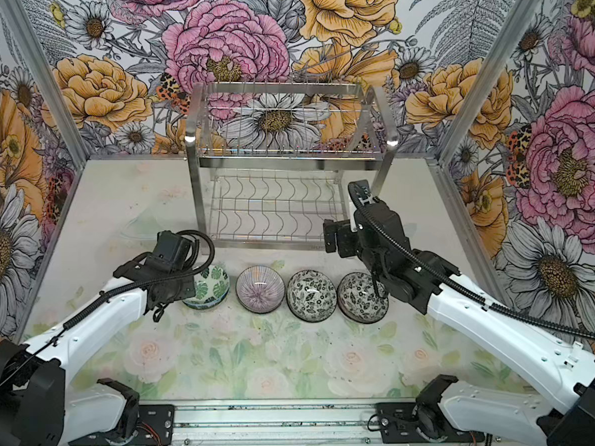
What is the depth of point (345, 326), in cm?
88.8
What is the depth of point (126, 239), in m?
1.026
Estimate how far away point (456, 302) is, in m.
0.509
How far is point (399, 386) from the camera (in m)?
0.808
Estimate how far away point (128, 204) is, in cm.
110.0
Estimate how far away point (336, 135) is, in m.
1.217
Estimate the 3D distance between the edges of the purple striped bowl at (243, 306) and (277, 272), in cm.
11.3
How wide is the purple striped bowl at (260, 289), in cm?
11.7
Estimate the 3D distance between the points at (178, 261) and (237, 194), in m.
0.419
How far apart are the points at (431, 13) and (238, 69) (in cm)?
49.8
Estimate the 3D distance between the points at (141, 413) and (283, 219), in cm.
55.2
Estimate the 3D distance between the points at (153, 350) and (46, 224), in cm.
48.1
